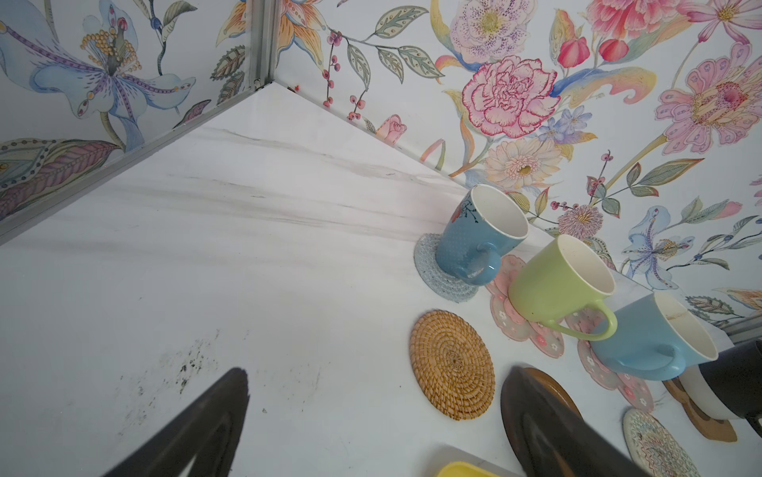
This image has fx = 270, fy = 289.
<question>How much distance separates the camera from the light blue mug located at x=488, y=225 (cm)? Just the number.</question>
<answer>29.3</answer>
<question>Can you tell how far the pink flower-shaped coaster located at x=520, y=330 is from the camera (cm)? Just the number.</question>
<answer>37.0</answer>
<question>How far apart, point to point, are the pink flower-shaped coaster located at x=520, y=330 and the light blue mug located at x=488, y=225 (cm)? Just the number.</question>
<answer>17.2</answer>
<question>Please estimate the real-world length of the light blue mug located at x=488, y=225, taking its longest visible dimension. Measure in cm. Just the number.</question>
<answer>11.9</answer>
